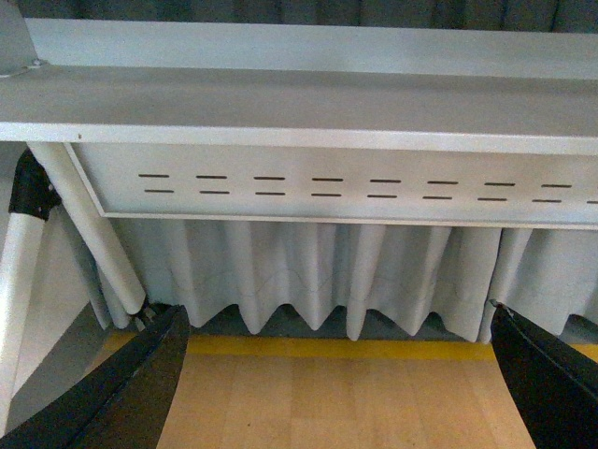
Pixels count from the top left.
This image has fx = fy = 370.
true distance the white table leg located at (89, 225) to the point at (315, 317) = 45.5 centimeters.
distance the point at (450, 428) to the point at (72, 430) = 75.3 centimeters.
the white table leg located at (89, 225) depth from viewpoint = 58.2 centimeters.
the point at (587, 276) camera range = 75.4 centimeters.
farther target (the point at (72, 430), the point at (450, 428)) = The point at (450, 428).
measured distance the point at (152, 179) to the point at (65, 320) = 33.9 centimeters.
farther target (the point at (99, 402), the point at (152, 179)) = The point at (152, 179).
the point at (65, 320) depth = 66.6 centimeters.
